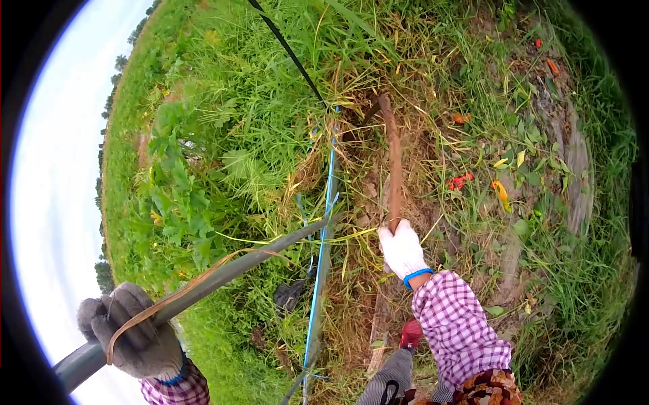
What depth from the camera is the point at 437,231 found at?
0.720 m

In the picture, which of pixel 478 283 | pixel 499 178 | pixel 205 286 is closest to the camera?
pixel 205 286

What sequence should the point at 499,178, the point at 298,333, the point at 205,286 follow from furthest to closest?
the point at 298,333, the point at 499,178, the point at 205,286

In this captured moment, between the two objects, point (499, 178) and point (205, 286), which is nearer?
point (205, 286)

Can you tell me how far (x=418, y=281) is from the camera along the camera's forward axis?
29.9 cm

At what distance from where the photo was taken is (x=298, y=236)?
1.586 feet

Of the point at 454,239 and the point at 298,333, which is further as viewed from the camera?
the point at 298,333

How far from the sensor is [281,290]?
1044 millimetres

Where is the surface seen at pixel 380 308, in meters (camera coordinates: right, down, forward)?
(0.235, 0.444, 0.845)

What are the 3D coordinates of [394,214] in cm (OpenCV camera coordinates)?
(12.9, 0.8, 38.8)

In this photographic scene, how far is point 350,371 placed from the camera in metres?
0.890

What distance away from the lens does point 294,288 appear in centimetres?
90.9

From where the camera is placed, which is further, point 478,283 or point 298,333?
point 298,333

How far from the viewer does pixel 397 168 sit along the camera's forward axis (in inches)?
16.71

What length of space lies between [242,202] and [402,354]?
1114 millimetres

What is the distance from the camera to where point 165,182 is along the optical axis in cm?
78.9

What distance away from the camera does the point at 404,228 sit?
14.21 inches

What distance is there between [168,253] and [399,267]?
1.332 m

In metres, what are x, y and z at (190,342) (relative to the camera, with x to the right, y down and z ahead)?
(-1.296, 1.247, 1.331)

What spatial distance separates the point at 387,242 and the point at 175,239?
0.953 metres

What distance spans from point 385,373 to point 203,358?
59.43 inches

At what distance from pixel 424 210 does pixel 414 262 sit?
488mm

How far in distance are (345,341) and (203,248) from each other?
838 millimetres
